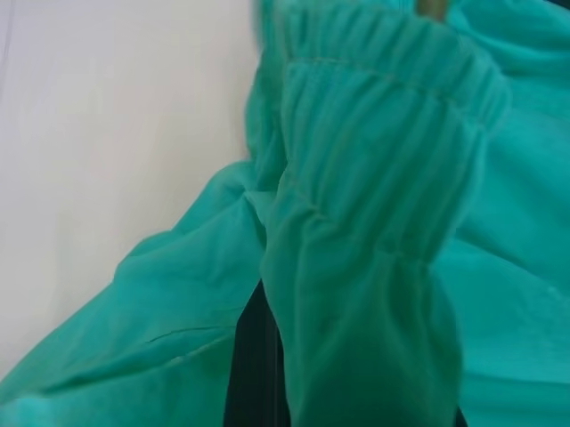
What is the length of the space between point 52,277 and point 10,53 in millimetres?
206

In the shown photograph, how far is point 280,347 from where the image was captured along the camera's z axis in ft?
0.22

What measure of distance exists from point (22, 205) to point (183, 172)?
10.4 centimetres

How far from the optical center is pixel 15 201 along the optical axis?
0.21 meters

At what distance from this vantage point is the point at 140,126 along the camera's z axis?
217mm

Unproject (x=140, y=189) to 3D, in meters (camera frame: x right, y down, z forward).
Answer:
(-0.082, -0.014, 0.198)

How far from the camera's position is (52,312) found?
17.7 centimetres

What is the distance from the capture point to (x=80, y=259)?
18.7 centimetres

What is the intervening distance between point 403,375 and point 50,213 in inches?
8.35

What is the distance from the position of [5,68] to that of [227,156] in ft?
0.70

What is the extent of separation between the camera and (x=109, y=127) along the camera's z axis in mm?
221

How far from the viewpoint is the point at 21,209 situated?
20.8 cm

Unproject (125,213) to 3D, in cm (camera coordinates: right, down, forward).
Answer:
(-8.9, -0.1, 19.4)

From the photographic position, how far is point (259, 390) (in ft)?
0.20

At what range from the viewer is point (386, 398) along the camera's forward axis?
64mm

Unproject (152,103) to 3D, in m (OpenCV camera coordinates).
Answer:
(-0.085, -0.071, 0.223)

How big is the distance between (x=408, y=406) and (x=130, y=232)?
16.5 centimetres

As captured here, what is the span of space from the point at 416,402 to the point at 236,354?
34mm
